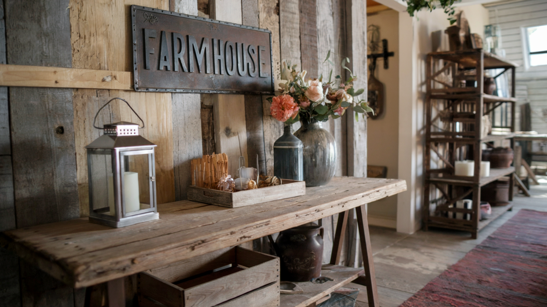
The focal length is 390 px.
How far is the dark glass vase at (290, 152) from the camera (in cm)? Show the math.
Edges: (289, 124), (288, 179)
Physical span: about 24.8 cm
Span in the image = sqrt((289 - 288)^2 + (179 - 124)^2) = 55 px
Distance = focal length * physical span / span in the image = 390 * 24.8 / 55 = 175.9 cm
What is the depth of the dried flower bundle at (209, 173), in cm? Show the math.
Edges: (191, 171), (227, 171)
Physical span: about 14.4 cm
Span in the image = 227 - 191 = 36 px
Distance = focal length * physical span / span in the image = 390 * 14.4 / 36 = 156.0 cm
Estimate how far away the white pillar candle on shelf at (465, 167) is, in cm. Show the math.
Edges: (454, 168), (474, 168)
Physical span: about 19.7 cm
Span in the image = 474 - 454 = 20 px
Distance = focal length * physical span / span in the image = 390 * 19.7 / 20 = 384.1 cm
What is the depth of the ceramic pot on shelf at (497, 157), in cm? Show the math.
Edges: (482, 157), (513, 157)
Physical span: about 37.8 cm
Span in the image = 513 - 482 = 31 px
Distance = focal length * physical span / span in the image = 390 * 37.8 / 31 = 475.5 cm
